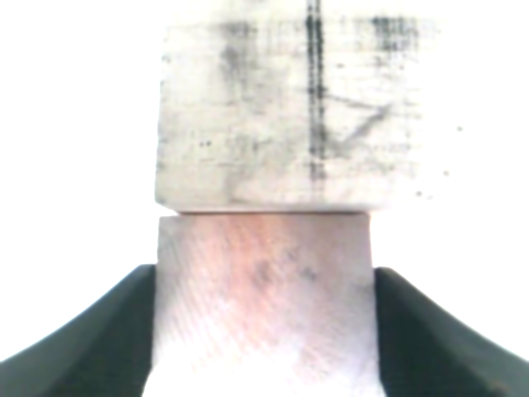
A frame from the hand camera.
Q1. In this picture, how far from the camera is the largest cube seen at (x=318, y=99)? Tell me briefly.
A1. It's roughly 3.9 inches from the lens.

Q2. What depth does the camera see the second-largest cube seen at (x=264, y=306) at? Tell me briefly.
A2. 3.9 inches or so.

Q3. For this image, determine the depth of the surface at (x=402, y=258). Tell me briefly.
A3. I'd say 6.6 inches.

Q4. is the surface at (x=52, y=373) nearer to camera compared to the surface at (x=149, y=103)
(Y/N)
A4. Y.

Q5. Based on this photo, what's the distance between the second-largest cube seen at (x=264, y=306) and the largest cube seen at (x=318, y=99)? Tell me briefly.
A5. Best guess: 2.0 inches.

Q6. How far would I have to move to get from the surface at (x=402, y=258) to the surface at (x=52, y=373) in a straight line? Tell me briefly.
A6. The distance is about 5.4 inches.

